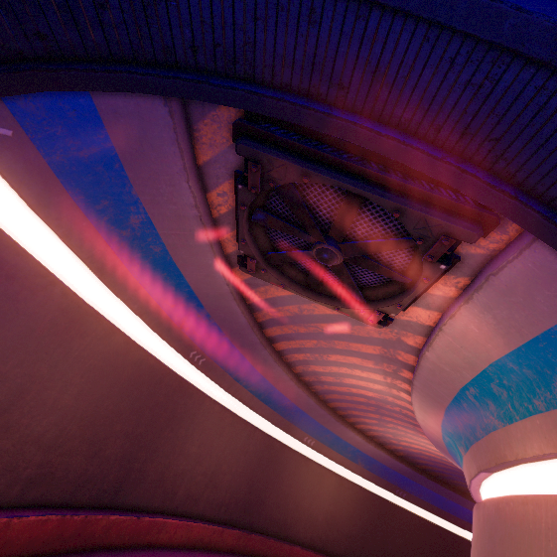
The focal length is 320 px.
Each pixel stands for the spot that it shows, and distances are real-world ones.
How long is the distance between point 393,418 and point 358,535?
16.3 m

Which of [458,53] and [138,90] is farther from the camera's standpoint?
[138,90]

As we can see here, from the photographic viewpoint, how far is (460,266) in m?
8.20

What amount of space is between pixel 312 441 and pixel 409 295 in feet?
78.2

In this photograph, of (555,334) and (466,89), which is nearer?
(466,89)

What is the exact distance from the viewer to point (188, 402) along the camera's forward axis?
17.8 meters

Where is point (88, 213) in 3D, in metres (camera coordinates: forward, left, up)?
(9.13, 5.34, 1.80)

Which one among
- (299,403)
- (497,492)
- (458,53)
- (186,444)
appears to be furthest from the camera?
(299,403)

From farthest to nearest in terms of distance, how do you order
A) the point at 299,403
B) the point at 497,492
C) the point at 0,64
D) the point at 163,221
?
the point at 299,403
the point at 497,492
the point at 163,221
the point at 0,64

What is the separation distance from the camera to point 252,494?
23.3m

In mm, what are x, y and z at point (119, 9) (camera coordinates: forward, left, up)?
(5501, 2646, 4484)

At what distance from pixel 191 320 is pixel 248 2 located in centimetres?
1245

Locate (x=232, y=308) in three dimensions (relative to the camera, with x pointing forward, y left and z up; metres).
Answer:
(14.84, 2.11, -1.41)

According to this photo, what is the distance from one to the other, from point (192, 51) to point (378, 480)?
125ft

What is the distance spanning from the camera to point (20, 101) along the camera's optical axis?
6.52 metres

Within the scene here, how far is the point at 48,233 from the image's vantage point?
9.17m

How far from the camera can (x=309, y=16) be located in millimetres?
5163

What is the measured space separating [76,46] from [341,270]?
300 inches

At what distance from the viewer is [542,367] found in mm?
7430

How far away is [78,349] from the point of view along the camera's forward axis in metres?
11.1

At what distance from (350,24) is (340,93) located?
41.4 inches

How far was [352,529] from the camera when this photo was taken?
2980 cm
